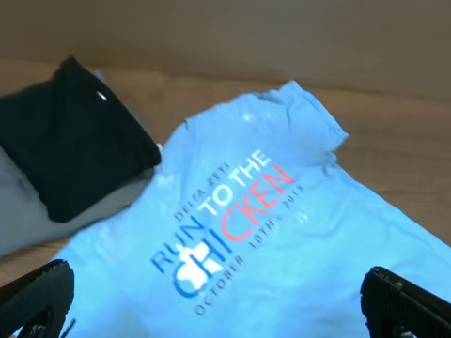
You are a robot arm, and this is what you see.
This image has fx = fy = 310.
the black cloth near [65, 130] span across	18 centimeters
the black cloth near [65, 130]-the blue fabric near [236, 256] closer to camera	The black cloth
